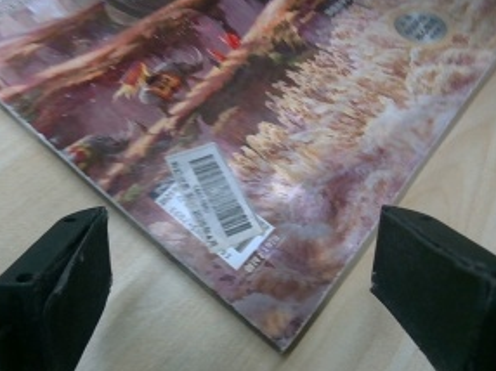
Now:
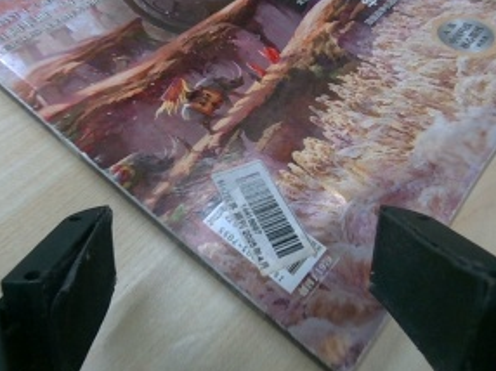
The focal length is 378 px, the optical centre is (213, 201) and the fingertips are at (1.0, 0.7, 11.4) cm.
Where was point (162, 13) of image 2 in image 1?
out of view
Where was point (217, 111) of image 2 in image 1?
[175, 95]
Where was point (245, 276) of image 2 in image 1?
[193, 254]
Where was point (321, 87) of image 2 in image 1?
[279, 74]
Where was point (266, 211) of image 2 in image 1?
[218, 192]
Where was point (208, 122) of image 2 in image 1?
[166, 105]
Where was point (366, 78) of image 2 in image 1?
[323, 66]
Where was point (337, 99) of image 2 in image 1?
[293, 86]
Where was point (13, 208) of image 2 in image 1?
out of view
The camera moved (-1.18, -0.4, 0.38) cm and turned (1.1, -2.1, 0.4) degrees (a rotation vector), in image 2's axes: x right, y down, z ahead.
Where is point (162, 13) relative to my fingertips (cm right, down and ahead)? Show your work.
Match in image 1: out of view, so can't triangulate
Depth: about 17.6 cm
Right of the camera = (x - centre x) * depth / focal length = (162 - 213) * 17.6 / 378 = -2.4 cm
Down from the camera = (y - centre y) * depth / focal length = (13 - 201) * 17.6 / 378 = -8.8 cm
From the fingertips = (right, down, depth) - fingertips = (-2.4, -8.8, 17.6) - (1.0, 0.7, 11.4) = (-3.4, -9.5, 6.2) cm
Between the fingers? no
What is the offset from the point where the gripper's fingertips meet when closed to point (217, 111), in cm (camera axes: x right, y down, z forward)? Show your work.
Match in image 1: (175, 95)
Lens distortion: small
With the camera's turn undone = (175, 95) rotated by (-1.1, 2.1, -0.4) degrees = (188, 103)
Shift in x = 188 - 217 = -29 px
Pixels from centre = 188 - 213 = -25 px
Depth = (focal length * move right - pixels from centre * move ahead) / shift = (378 * (-1.18) - (-25) * 0.38) / (-29) = (-446.04 - (-9.5)) / (-29) = -436.54 / (-29) = 15.1 cm
Right of the camera = (x - centre x) * depth / focal length = (217 - 213) * 15.1 / 378 = 0.2 cm
Down from the camera = (y - centre y) * depth / focal length = (111 - 201) * 15.1 / 378 = -3.6 cm
From the fingertips = (right, down, depth) - fingertips = (0.2, -3.6, 15.1) - (1.0, 0.7, 11.4) = (-0.8, -4.3, 3.7) cm
Between the fingers? no
